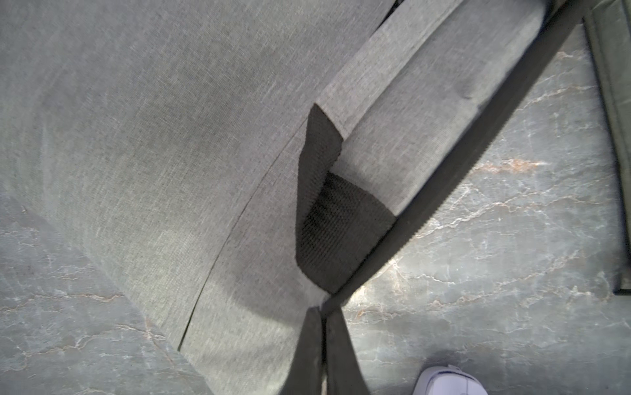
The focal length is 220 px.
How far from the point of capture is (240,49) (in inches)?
4.75

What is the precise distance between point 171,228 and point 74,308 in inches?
6.48

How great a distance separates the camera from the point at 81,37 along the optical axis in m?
0.13

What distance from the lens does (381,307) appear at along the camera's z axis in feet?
0.66

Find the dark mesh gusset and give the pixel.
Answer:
[334, 225]

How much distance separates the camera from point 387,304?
0.662ft

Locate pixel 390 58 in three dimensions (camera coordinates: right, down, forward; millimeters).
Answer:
(31, -53, 91)

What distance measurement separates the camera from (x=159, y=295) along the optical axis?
0.474 ft

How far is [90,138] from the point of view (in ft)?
0.46

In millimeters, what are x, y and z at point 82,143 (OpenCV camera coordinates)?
(-148, -31, 140)

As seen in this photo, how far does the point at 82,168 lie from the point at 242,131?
111 mm

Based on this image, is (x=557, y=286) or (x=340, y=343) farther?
(x=557, y=286)

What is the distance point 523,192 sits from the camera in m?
0.19

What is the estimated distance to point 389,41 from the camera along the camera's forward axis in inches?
3.60

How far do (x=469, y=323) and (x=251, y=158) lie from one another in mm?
235

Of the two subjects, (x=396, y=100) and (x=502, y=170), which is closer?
(x=396, y=100)

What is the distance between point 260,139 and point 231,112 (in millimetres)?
23
